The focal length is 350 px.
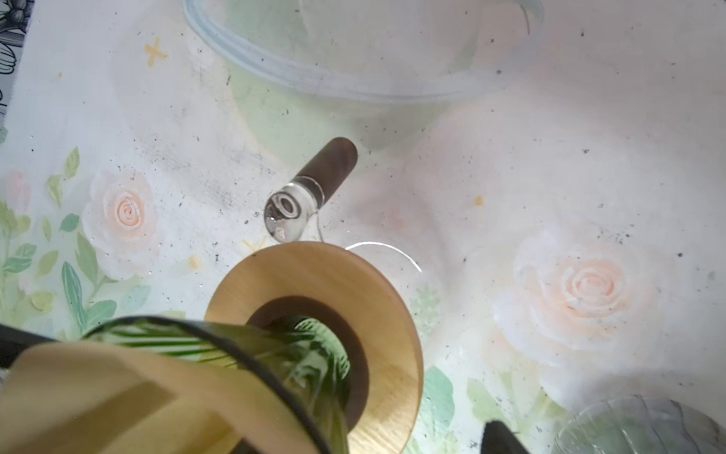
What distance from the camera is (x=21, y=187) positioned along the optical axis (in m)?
0.373

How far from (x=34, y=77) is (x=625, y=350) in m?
0.549

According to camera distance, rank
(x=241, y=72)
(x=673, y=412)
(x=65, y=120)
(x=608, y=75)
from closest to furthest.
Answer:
(x=673, y=412)
(x=608, y=75)
(x=241, y=72)
(x=65, y=120)

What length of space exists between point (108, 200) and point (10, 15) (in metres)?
0.240

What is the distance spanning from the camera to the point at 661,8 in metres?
0.200

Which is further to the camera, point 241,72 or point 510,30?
point 241,72

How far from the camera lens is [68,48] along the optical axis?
0.345 metres

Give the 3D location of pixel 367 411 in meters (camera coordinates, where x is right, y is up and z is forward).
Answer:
(0.002, -0.068, 0.134)

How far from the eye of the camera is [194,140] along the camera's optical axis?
30.5cm

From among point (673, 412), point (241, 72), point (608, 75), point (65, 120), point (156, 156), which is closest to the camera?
point (673, 412)

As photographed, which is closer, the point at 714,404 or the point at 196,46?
the point at 714,404

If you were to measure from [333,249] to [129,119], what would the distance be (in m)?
0.291

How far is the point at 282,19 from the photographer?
10.85 inches

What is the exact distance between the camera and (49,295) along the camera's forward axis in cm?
36.9

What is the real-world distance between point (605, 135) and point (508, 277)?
0.101 metres

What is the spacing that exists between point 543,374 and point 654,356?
6.6 centimetres

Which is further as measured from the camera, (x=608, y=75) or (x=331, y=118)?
(x=331, y=118)

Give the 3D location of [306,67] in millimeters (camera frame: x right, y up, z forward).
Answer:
(-43, 112, 271)

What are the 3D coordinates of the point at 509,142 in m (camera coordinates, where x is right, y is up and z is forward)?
(0.097, 0.051, 0.228)

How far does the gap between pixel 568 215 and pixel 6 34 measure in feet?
1.900

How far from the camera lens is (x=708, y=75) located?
19.4 centimetres

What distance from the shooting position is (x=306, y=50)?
10.65 inches

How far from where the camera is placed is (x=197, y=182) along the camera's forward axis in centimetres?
30.6
